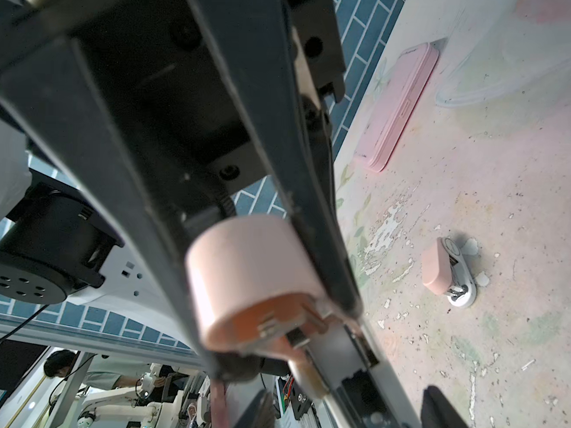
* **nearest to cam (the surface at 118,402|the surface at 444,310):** The surface at 444,310
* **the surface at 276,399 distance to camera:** 530 millimetres
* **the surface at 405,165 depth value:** 421 millimetres
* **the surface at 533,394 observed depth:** 168 millimetres
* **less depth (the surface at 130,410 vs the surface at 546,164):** The surface at 546,164
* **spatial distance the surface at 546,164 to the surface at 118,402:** 1515 millimetres
